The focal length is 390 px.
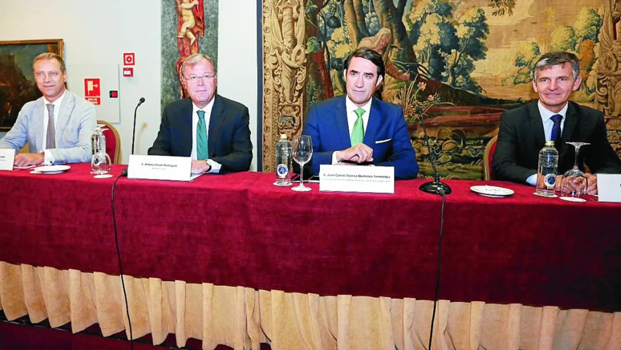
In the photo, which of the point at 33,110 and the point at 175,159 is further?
the point at 33,110

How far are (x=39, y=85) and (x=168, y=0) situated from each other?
1.63 m

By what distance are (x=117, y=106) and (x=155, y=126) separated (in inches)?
17.8

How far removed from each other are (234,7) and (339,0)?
98 centimetres

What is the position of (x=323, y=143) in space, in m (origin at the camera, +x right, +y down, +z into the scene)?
(0.08, -0.18, 2.29)

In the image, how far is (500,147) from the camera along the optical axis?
2167 mm

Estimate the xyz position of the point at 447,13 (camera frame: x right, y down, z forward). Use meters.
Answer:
(1.11, -1.30, 3.20)

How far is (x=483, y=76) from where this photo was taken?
322cm

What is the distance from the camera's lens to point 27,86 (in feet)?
13.5

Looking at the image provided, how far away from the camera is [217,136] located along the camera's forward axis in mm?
2421

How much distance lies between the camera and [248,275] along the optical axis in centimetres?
161

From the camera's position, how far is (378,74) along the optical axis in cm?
218

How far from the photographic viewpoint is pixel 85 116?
2.55 metres

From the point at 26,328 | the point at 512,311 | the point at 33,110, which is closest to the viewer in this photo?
the point at 512,311

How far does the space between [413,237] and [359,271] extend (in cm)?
25

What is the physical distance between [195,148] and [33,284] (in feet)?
3.58

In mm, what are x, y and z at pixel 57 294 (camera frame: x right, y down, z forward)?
(-1187, 557, 1836)

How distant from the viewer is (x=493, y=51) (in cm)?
318

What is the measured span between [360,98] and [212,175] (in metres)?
0.92

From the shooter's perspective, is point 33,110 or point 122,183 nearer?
point 122,183

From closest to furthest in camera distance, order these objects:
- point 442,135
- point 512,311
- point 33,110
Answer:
point 512,311
point 33,110
point 442,135

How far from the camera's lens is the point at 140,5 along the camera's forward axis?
377cm

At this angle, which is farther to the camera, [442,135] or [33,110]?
[442,135]
